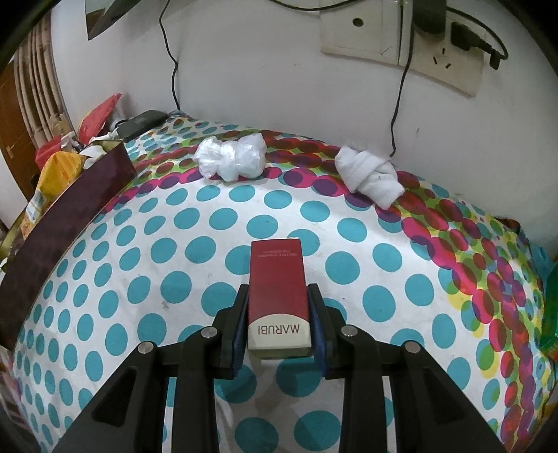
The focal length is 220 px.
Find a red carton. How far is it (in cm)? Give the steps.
Pixel: (278, 289)
Edge pixels: (249, 301), (307, 296)
Span in the image = sqrt((307 - 249)**2 + (301 - 296)**2) = 58 px
Actual span ~ 2.8 cm
Depth = focal length * actual span / span in the image = 220 * 2.8 / 58 = 10.6 cm
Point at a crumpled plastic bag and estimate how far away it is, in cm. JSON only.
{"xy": [230, 159], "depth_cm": 18.1}
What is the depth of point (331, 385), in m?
0.091
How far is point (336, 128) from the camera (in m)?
0.229
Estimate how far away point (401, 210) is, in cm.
16.7
